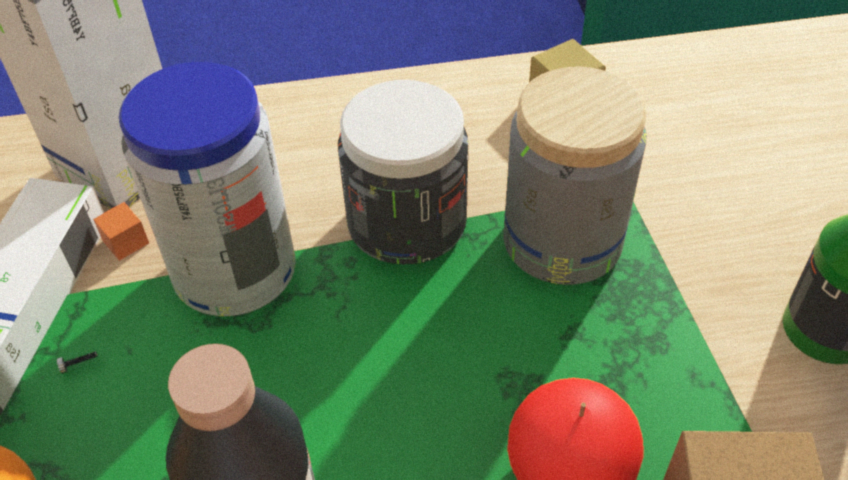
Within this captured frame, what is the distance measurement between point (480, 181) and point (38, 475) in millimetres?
339

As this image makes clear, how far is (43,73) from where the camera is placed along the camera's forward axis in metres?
0.570

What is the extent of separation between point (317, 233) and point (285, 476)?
276 millimetres

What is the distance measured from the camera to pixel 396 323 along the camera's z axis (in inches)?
23.00

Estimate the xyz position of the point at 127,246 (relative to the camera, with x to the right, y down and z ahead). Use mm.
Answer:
(-196, 4, 621)

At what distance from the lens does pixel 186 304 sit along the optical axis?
59.7 cm

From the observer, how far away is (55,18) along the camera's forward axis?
531 millimetres

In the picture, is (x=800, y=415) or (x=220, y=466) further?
(x=800, y=415)

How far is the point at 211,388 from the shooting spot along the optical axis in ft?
1.137

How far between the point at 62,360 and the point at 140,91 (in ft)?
0.568

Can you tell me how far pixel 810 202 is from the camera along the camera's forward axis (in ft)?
2.117

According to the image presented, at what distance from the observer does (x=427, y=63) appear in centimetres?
220.5

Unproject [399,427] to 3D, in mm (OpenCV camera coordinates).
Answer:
(-14, 107, 538)

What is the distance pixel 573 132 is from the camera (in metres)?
0.517

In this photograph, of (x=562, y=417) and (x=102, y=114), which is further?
(x=102, y=114)

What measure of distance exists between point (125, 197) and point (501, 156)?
0.266m

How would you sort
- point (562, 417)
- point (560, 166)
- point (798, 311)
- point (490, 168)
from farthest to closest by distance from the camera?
point (490, 168), point (798, 311), point (560, 166), point (562, 417)
